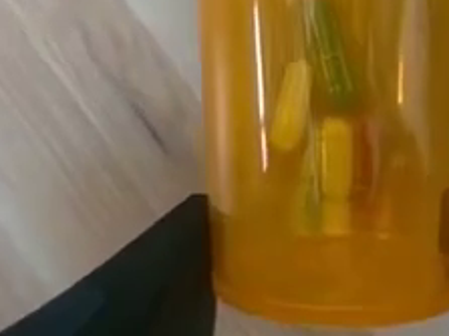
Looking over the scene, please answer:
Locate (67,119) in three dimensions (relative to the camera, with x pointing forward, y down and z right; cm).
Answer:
(12.7, -0.9, -3.0)

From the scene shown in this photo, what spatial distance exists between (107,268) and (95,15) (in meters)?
0.063

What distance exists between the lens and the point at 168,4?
4.85 inches

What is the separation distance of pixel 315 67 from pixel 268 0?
10 millimetres

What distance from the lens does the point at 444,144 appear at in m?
0.086

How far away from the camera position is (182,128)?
0.124m

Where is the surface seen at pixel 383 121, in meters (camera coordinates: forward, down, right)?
(0.082, -0.006, 0.021)

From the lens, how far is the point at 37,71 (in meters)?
0.127

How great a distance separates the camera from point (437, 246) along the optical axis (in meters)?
0.087

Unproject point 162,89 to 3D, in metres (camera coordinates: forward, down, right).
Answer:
(0.124, -0.015, -0.012)

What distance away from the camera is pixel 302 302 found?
0.284 ft

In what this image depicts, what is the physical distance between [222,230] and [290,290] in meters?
0.014

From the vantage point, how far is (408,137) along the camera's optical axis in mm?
83

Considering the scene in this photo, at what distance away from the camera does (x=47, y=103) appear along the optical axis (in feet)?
0.418

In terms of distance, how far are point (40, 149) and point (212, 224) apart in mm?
47

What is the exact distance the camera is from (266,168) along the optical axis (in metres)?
0.087
